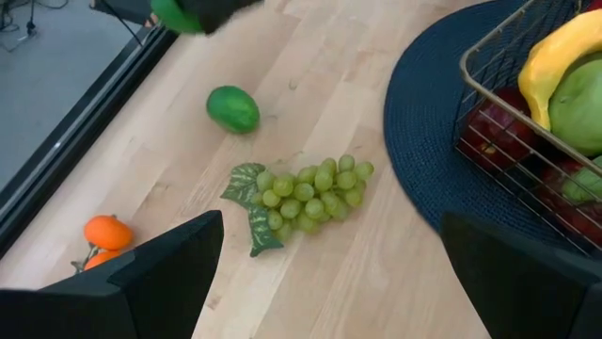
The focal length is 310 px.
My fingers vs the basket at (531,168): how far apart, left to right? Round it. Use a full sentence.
The sideways correction needed to align the end effector with the basket is 8 inches right.
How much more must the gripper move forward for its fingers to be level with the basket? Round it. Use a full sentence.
Along the gripper's pointing direction, the basket lies ahead of the fingertips by 6 inches.
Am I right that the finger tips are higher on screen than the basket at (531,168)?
No.
